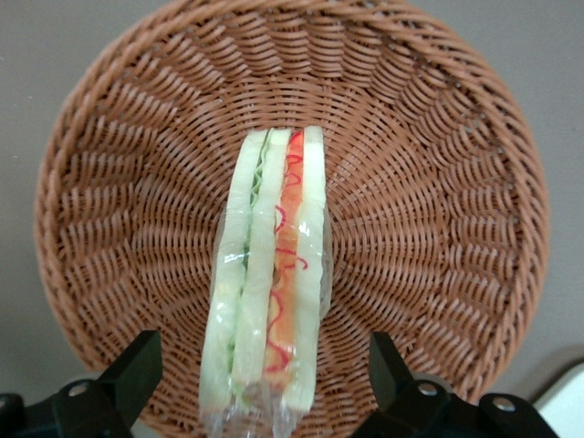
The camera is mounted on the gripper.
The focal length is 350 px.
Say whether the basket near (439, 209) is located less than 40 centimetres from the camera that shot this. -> yes
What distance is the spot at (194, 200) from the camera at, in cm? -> I'd say 23.8 centimetres.
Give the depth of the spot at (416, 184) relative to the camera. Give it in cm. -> Estimated at 22.9 centimetres.
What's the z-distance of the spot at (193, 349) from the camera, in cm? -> Depth: 26.1 centimetres.
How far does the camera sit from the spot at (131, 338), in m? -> About 0.242 metres from the camera.
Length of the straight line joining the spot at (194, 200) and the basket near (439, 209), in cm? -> Best guess: 16.3 centimetres.
